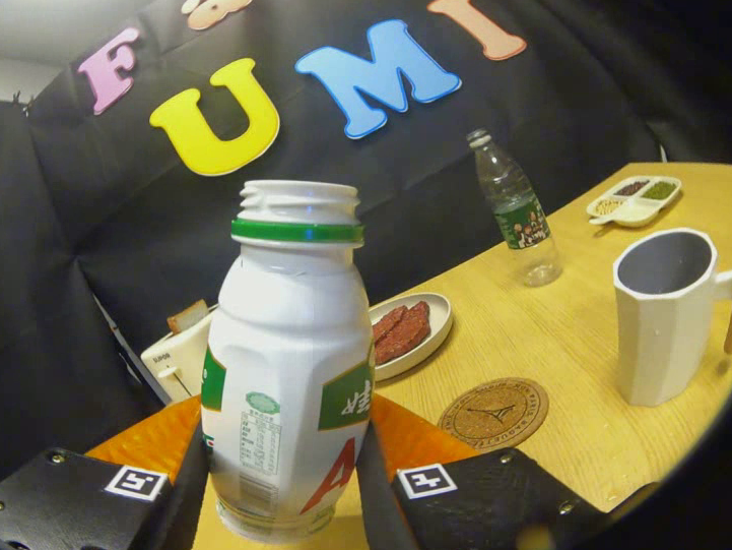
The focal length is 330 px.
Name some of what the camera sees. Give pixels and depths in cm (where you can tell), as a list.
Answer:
- clear water bottle (517, 211)
- white toaster (179, 359)
- wooden table (544, 359): 26.5 cm
- white juice bottle (287, 370): 8.0 cm
- round cork coaster (494, 412): 22.9 cm
- small divided dish (637, 197)

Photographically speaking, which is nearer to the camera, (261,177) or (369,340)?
(369,340)

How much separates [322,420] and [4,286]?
908 mm

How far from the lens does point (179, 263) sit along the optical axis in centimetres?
74.5

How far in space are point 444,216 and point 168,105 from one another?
77.4 centimetres

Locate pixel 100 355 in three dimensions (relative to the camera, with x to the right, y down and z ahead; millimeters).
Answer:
(-694, 267, 661)

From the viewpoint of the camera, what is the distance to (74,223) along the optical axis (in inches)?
27.03

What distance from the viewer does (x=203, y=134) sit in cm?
68.0

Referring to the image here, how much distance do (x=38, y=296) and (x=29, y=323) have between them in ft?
0.311

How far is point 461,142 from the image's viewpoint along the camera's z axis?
693 mm

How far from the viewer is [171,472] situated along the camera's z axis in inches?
2.56

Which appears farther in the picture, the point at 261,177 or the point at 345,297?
the point at 261,177

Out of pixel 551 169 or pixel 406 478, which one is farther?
pixel 551 169

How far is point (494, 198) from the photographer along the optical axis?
38.1 cm

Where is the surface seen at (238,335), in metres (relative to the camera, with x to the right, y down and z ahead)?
(-0.033, 0.019, 0.083)

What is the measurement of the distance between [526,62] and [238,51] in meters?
0.763

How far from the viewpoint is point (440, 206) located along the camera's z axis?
729 mm

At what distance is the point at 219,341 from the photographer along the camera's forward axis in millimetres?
85
